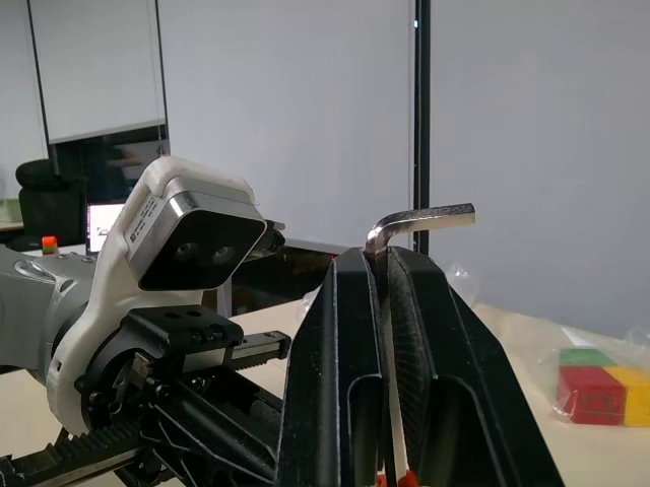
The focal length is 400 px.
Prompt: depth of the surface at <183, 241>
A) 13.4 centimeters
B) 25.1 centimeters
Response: A)

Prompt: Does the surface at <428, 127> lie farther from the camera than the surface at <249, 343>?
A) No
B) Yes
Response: B)

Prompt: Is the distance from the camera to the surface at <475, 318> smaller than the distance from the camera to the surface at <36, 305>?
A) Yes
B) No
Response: A)

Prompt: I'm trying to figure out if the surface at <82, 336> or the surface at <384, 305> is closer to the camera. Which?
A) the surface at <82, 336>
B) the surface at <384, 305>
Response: B)

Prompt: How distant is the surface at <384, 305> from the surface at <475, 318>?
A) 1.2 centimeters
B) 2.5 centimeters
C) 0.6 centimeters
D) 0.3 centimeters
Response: B)

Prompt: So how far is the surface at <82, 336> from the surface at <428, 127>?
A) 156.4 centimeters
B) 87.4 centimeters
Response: B)

